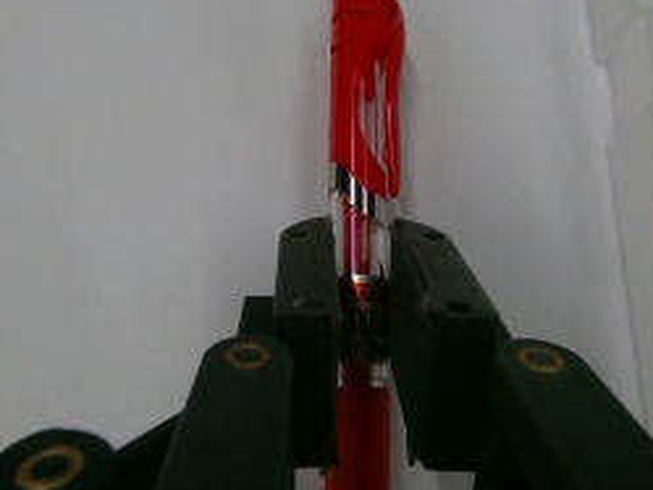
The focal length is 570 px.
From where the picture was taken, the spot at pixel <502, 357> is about 0.07 m away.
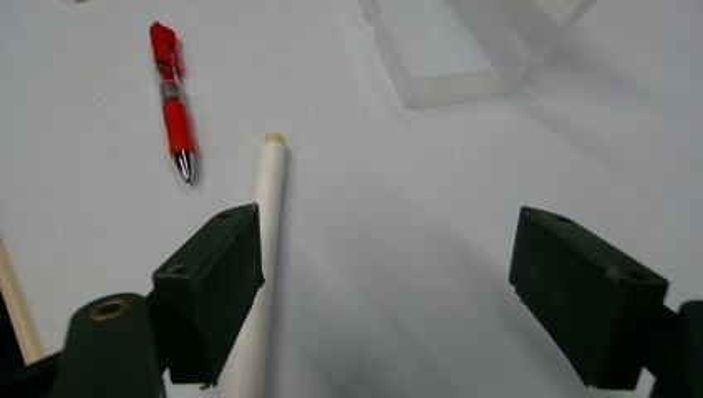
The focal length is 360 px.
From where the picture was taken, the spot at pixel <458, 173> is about 0.18 m away.
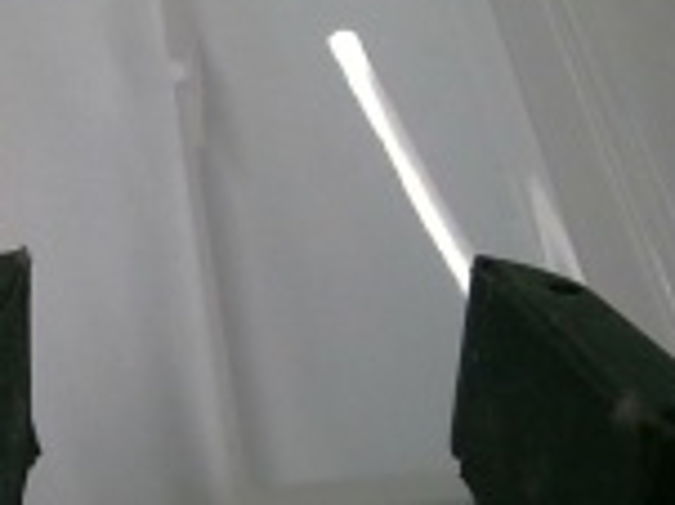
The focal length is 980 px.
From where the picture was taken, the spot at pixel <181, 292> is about 0.17 m away.
